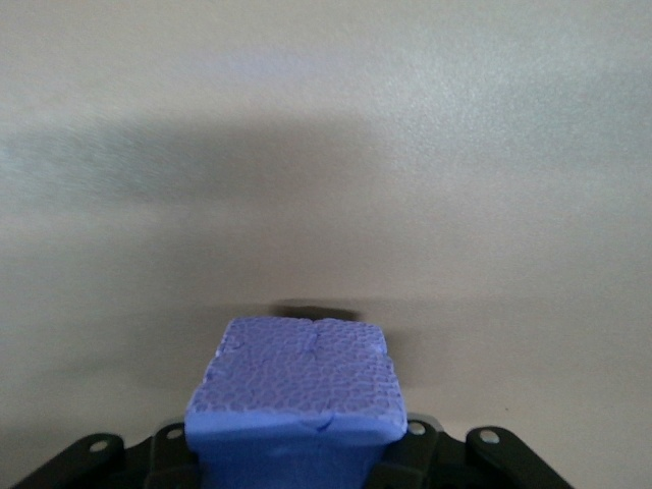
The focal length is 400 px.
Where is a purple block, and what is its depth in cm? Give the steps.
Pixel: (297, 406)
Edge pixels: (189, 402), (402, 402)
Span in the image = 402 - 189 = 213 px
True span: about 5.8 cm
Depth = focal length * true span / span in the image = 400 * 5.8 / 213 = 10.9 cm
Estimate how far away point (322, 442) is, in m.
0.102
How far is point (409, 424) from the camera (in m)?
0.115
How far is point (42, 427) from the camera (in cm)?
18.9
